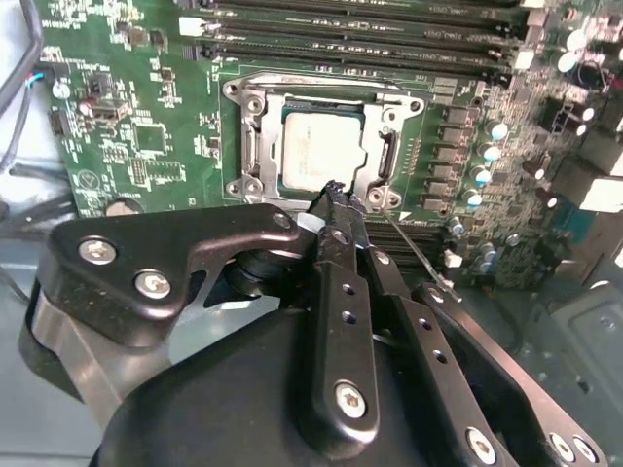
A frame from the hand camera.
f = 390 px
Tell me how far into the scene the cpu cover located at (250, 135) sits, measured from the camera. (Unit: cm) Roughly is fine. 20 centimeters
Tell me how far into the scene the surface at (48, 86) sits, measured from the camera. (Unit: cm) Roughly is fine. 19 centimeters
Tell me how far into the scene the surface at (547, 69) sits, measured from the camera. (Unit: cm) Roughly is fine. 19 centimeters
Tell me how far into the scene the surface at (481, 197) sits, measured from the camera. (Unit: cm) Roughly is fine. 23 centimeters
